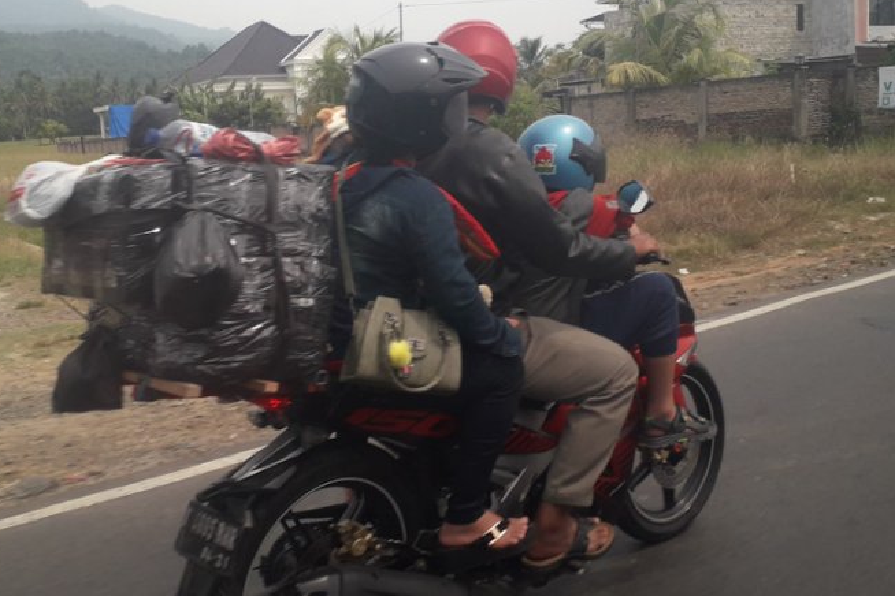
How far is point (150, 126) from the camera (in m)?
3.39
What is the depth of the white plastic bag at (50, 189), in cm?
223.4
